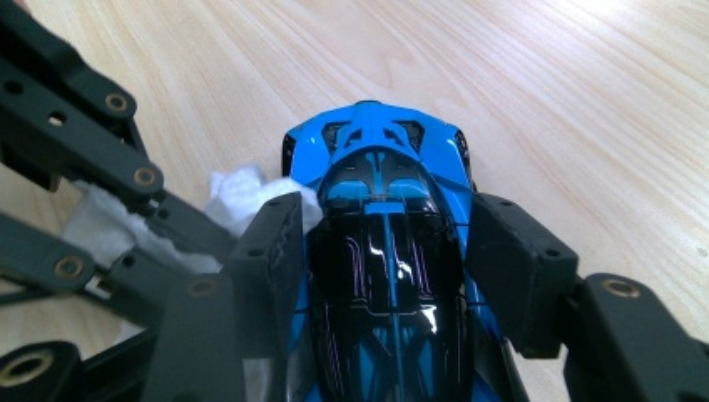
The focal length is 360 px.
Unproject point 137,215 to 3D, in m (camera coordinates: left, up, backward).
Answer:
(0.058, -0.004, -0.098)

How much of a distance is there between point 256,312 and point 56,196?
0.431 ft

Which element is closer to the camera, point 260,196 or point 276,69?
point 260,196

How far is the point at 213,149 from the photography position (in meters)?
0.158

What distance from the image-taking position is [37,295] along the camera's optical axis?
7.9 centimetres

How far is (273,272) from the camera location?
0.217 ft

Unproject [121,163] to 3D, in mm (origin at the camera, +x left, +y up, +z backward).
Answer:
(61, 10, -94)

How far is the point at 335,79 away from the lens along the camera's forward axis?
18.2 cm

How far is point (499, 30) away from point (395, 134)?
118mm

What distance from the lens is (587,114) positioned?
0.169m

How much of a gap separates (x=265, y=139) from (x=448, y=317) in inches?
4.32

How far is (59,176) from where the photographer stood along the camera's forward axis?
0.108 metres

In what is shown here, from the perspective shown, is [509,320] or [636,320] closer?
[636,320]

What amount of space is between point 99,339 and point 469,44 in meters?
0.210

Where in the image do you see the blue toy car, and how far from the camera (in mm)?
(385, 226), 101 mm

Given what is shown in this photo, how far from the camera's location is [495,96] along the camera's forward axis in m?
0.176

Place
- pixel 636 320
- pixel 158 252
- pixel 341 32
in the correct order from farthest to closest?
1. pixel 341 32
2. pixel 158 252
3. pixel 636 320

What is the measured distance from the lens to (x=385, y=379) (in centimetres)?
8.5
